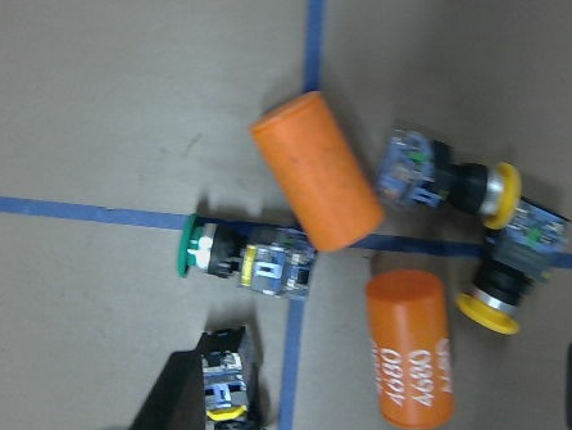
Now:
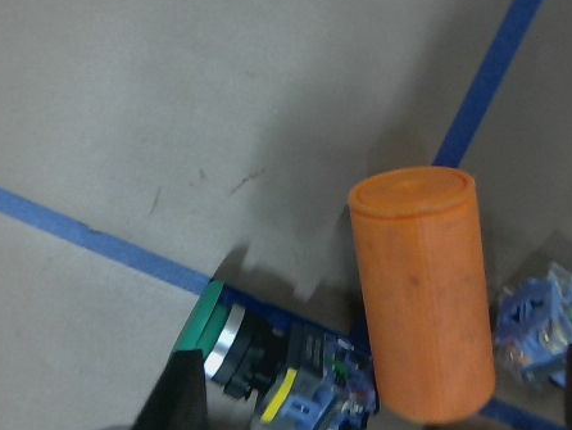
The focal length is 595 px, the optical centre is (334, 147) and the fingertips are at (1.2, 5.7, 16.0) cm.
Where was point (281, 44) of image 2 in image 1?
[182, 52]
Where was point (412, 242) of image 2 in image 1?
[284, 136]
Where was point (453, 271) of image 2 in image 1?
[316, 147]
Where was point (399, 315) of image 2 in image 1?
[295, 185]
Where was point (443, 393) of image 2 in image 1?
[341, 226]
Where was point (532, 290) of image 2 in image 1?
[387, 149]
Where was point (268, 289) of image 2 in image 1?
[231, 212]
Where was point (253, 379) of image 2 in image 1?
[232, 262]
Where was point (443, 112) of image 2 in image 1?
[294, 59]
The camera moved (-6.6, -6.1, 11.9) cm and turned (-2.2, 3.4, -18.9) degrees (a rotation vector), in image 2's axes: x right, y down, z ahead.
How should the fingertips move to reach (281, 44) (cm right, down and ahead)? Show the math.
Same point in image 1: (182, 52)
Lens distortion: small
Corrected for the turn = (182, 52) rotated by (2.2, -3.4, 18.9) degrees = (187, -24)
Shift in x = 187 − 281 = -94 px
Pixels from centre = 187 − 334 = -147 px
Depth = (focal length × move right − pixels from centre × move ahead) ÷ shift = (595 × (-6.6) − (-147) × 11.9) ÷ (-94) = (-3927 − (-1749.3)) ÷ (-94) = -2177.7 ÷ (-94) = 23.2 cm
Right of the camera = (x − centre x) × depth ÷ focal length = (281 − 334) × 23.2 ÷ 595 = -2.1 cm
Down from the camera = (y − centre y) × depth ÷ focal length = (44 − 147) × 23.2 ÷ 595 = -4.0 cm
Offset = (right, down, depth) − fingertips = (-2.1, -4.0, 23.2) − (1.2, 5.7, 16.0) = (-3.3, -9.7, 7.2) cm
Between the fingers? no
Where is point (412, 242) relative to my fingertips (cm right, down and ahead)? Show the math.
Same point in image 1: (284, 136)
Lens distortion: small
Corrected for the turn = (284, 136) rotated by (2.2, -3.4, 18.9) degrees = (259, 92)
Shift in x = 259 − 412 = -153 px
Pixels from centre = 259 − 334 = -75 px
Depth = (focal length × move right − pixels from centre × move ahead) ÷ shift = (595 × (-6.6) − (-75) × 11.9) ÷ (-153) = (-3927 − (-892.5)) ÷ (-153) = -3034.5 ÷ (-153) = 19.8 cm
Right of the camera = (x − centre x) × depth ÷ focal length = (412 − 334) × 19.8 ÷ 595 = 2.6 cm
Down from the camera = (y − centre y) × depth ÷ focal length = (242 − 147) × 19.8 ÷ 595 = 3.2 cm
Offset = (right, down, depth) − fingertips = (2.6, 3.2, 19.8) − (1.2, 5.7, 16.0) = (1.4, -2.5, 3.8) cm
Between the fingers? no
